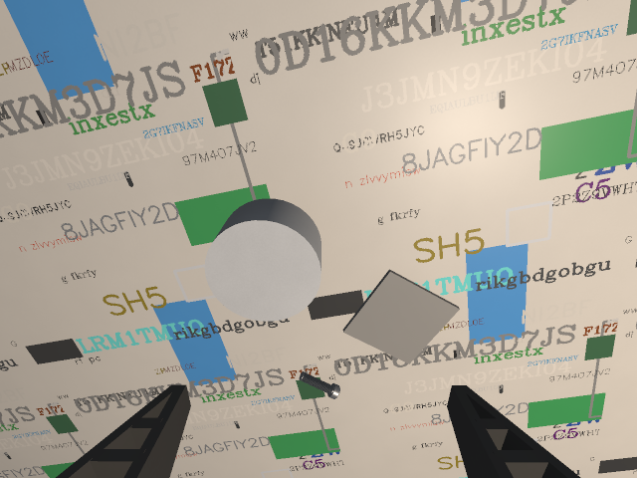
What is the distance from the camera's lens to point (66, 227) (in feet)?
0.653

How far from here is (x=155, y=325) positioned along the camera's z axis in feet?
0.743

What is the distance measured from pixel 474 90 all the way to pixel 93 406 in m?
0.313

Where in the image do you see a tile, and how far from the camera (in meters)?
(400, 317), 0.218 meters

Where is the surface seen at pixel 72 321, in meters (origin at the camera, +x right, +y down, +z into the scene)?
(-0.154, 0.051, 0.226)

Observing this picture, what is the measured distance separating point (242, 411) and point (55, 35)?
0.243 meters

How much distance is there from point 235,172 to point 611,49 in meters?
0.180

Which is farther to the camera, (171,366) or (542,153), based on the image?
(171,366)

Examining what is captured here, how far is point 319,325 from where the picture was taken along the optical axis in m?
0.225

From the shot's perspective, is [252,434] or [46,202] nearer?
[46,202]

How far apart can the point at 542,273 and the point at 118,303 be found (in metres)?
0.251

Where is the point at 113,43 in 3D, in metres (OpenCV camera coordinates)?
(-0.091, -0.087, 0.161)

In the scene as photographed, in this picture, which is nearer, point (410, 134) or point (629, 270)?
point (410, 134)

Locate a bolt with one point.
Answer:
(320,384)

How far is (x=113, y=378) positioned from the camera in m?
0.246

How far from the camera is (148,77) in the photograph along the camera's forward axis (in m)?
0.166

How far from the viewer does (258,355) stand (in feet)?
0.773

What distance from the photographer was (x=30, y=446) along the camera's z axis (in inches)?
10.93

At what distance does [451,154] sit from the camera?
179 millimetres

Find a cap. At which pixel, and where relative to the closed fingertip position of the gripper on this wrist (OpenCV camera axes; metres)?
(266, 261), offset (-0.025, -0.039, 0.058)
